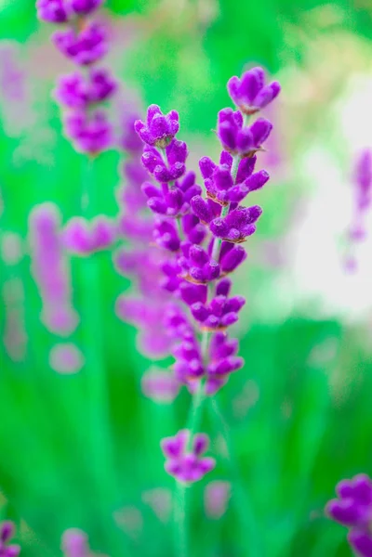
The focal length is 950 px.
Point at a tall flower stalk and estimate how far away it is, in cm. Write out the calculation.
Location: (202, 257)
Endpoints: (179, 554), (232, 79)
Apparent size = sqrt((232 - 179)^2 + (554 - 79)^2) = 478 px
Physical size: about 9.2 cm
Distance = focal length * physical size / apparent size = 950 * 9.2 / 478 = 18.3 cm
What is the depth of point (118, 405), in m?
0.323
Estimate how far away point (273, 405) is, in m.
0.310
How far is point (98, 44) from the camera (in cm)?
21.5
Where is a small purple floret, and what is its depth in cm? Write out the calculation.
Location: (186, 457)
Endpoints: (172, 437), (202, 477)
Apparent size = sqrt((202 - 172)^2 + (477 - 437)^2) = 50 px
Physical size: about 1.1 cm
Distance = focal length * physical size / apparent size = 950 * 1.1 / 50 = 20.9 cm
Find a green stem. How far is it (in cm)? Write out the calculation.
Location: (95, 348)
Endpoints: (86, 161), (103, 498)
Apparent size = sqrt((103 - 86)^2 + (498 - 161)^2) = 337 px
Physical size: about 9.7 cm
Distance = focal length * physical size / apparent size = 950 * 9.7 / 337 = 27.3 cm
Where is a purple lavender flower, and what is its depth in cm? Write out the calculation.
Location: (51, 269)
Endpoints: (40, 205), (62, 334)
Apparent size = sqrt((62 - 40)^2 + (334 - 205)^2) = 131 px
Physical size: about 4.4 cm
Distance = focal length * physical size / apparent size = 950 * 4.4 / 131 = 31.9 cm
